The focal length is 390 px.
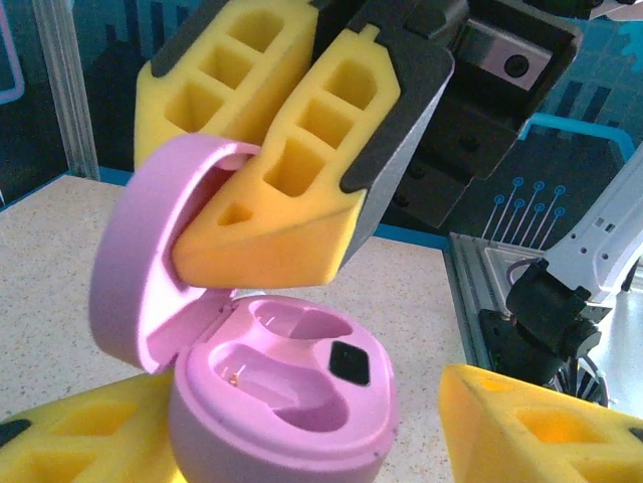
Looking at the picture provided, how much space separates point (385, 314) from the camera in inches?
21.09

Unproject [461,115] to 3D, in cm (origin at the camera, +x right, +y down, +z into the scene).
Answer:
(4.1, -3.6, 11.3)

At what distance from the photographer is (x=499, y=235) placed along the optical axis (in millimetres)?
736

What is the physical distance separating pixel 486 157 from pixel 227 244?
85mm

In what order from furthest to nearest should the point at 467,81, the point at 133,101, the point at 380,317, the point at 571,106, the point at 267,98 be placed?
the point at 133,101, the point at 571,106, the point at 380,317, the point at 467,81, the point at 267,98

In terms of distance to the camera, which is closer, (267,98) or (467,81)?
(267,98)

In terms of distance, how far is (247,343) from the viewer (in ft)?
0.233

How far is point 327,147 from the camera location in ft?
0.250

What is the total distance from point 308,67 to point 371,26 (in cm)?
1.8

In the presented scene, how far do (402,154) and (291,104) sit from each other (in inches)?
0.98

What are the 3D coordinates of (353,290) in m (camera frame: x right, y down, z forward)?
(0.046, 0.071, 0.568)

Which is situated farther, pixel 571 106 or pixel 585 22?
pixel 571 106

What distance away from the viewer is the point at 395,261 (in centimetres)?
64.6

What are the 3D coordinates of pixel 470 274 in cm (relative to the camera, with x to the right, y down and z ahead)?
(24.8, 5.5, 64.9)

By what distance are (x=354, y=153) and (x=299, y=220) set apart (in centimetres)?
1.7

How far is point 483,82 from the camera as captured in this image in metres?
0.109

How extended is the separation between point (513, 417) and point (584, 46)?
677 mm

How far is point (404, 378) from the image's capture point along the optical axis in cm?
44.9

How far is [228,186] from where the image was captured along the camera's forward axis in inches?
2.91

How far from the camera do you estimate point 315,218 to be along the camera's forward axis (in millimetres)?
72

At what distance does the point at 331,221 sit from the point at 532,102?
7.4 cm

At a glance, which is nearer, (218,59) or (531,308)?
(218,59)

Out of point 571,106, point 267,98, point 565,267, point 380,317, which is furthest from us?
point 571,106
